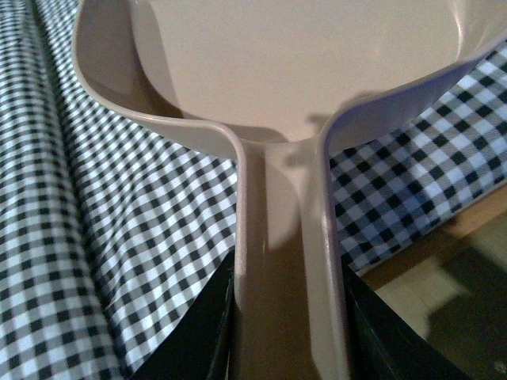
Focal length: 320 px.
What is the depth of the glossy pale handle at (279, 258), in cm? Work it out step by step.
Real span ≈ 2.6 cm
Endpoints: (236, 258), (337, 258)
Span in pixels = 337 - 236 = 101 px
Distance from the camera = focal length · real span / span in pixels = 320 · 2.6 / 101 = 8.2 cm
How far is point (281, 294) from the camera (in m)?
0.091
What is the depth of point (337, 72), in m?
0.173
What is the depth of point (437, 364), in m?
0.060
